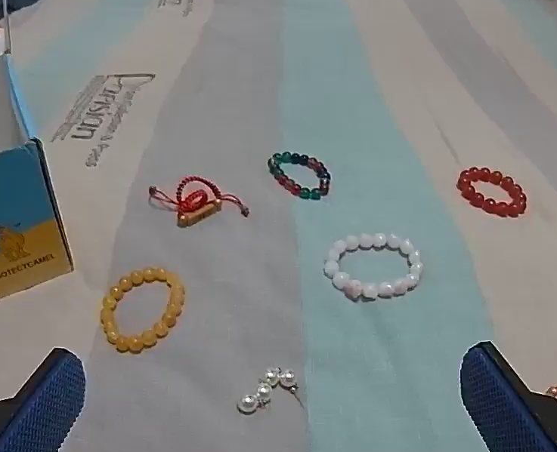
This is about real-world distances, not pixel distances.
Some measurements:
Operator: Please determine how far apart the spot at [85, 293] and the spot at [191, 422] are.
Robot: Approx. 13.3 centimetres
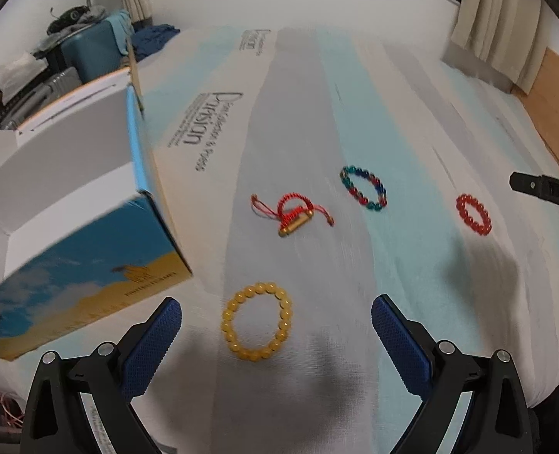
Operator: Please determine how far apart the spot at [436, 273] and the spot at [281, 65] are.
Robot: Approx. 63.0 centimetres
